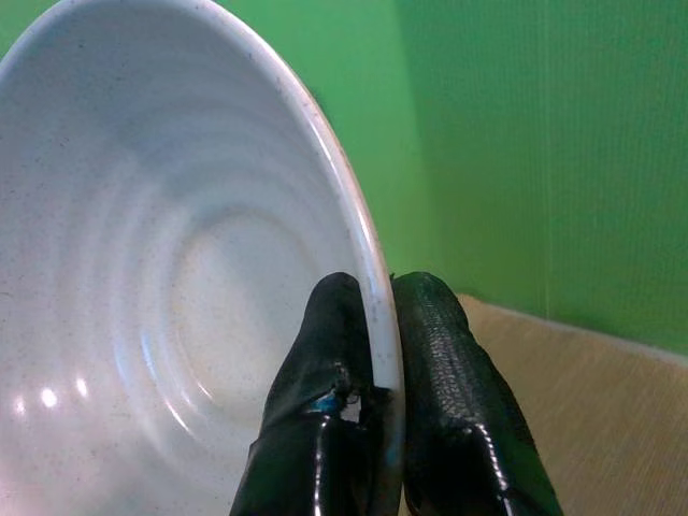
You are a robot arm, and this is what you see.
The z-distance from the camera to the spot at x=73, y=162 is 137 millimetres.
Of the spot at x=132, y=333 and the spot at x=597, y=227, nearest the camera position is the spot at x=132, y=333.
The picture puts the spot at x=400, y=388 at a depth of 67 millimetres.
Of the spot at x=339, y=165 and the spot at x=46, y=441, the one nearer the lens is the spot at x=339, y=165.
Relative to the camera, the spot at x=32, y=479 sits at a depth of 141 millimetres.
Measured point to point, the spot at x=32, y=479 and the spot at x=597, y=227 are 278 millimetres apart.
